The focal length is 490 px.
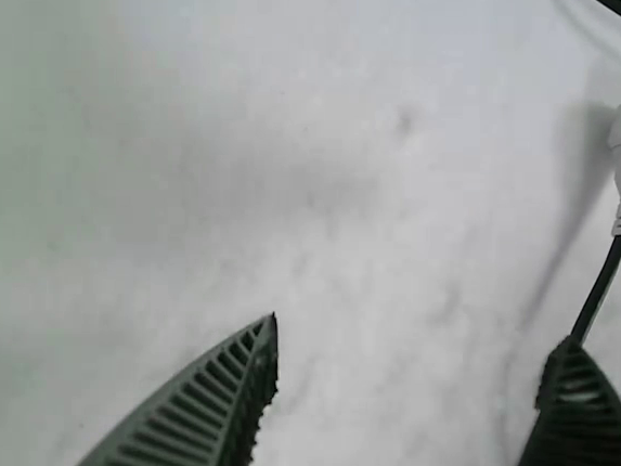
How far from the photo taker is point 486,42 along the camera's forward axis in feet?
0.659

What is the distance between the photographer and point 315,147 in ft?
0.601

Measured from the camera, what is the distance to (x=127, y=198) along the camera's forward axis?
0.169m

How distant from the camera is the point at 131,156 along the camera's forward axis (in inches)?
6.75

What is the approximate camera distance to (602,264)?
0.197 metres

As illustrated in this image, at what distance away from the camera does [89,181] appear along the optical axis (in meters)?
0.168

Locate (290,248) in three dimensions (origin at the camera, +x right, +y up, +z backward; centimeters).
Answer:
(-0.7, -0.6, -17.7)

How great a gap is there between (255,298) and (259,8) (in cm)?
10.9

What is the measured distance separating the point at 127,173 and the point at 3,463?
0.101 meters

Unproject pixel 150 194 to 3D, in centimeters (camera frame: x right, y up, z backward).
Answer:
(-5.6, 1.3, -17.1)

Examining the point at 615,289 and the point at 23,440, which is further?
the point at 615,289

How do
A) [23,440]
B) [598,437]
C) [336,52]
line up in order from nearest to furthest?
[598,437] < [23,440] < [336,52]

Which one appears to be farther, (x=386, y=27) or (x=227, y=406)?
(x=386, y=27)

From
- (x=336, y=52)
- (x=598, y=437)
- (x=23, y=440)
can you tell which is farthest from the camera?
(x=336, y=52)

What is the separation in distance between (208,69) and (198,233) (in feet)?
0.198

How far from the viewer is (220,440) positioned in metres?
0.086

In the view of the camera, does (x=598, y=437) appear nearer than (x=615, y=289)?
Yes

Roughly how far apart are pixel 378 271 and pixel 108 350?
0.320 feet

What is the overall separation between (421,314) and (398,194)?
0.046 m

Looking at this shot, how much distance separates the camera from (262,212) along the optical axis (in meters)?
0.177

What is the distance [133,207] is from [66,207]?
2.2 centimetres

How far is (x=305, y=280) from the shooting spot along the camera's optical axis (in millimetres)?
176

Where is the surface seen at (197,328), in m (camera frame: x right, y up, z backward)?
(-0.039, -0.033, -0.168)
